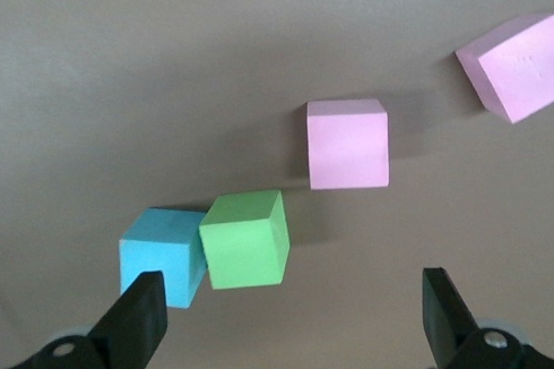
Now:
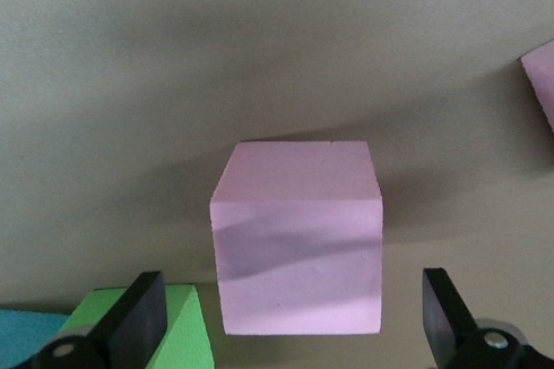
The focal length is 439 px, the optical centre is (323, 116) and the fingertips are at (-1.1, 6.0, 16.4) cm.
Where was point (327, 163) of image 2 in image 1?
[358, 105]
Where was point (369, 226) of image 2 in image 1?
[381, 126]
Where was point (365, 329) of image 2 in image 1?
[380, 183]
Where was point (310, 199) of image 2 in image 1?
[353, 114]
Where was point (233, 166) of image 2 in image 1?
[310, 109]
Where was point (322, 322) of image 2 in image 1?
[358, 179]
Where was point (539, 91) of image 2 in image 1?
[464, 67]
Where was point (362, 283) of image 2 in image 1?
[378, 157]
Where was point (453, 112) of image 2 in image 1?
[423, 82]
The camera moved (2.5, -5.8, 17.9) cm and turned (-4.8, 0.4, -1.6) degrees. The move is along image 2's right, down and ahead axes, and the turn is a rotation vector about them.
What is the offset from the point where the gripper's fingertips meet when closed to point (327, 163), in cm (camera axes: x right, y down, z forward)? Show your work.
Match in image 1: (358, 105)
Lens distortion: small
Without the rotation = (358, 105) rotated by (4.8, -0.4, 1.6) degrees = (356, 69)
Parallax in y = 69 - 163 = -94 px
Pixels from centre = 69 - 116 = -47 px
Depth = (focal length × move down - pixels from centre × move ahead) / parallax = (439 × (-5.8) - (-47) × 17.9) / (-94) = (-2546.2 - (-841.3)) / (-94) = -1704.9 / (-94) = 18.1 cm
Right of the camera = (x - centre x) × depth / focal length = (327 - 323) × 18.1 / 439 = 0.2 cm
Down from the camera = (y - centre y) × depth / focal length = (163 - 116) × 18.1 / 439 = 1.9 cm
From the fingertips = (right, down, depth) - fingertips = (0.2, 1.9, 18.1) - (-1.1, 6.0, 16.4) = (1.3, -4.1, 1.7) cm
Between the fingers? no
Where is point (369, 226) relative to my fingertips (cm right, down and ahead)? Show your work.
Match in image 1: (381, 126)
Lens distortion: small
Without the rotation = (381, 126) rotated by (4.8, -0.4, 1.6) degrees = (378, 91)
Parallax in y = 91 - 226 = -135 px
Pixels from centre = 91 - 116 = -25 px
Depth = (focal length × move down - pixels from centre × move ahead) / parallax = (439 × (-5.8) - (-25) × 17.9) / (-135) = (-2546.2 - (-447.5)) / (-135) = -2098.7 / (-135) = 15.5 cm
Right of the camera = (x - centre x) × depth / focal length = (369 - 323) × 15.5 / 439 = 1.6 cm
Down from the camera = (y - centre y) × depth / focal length = (226 - 116) × 15.5 / 439 = 3.9 cm
From the fingertips = (right, down, depth) - fingertips = (1.6, 3.9, 15.5) - (-1.1, 6.0, 16.4) = (2.7, -2.1, -0.9) cm
Between the fingers? no
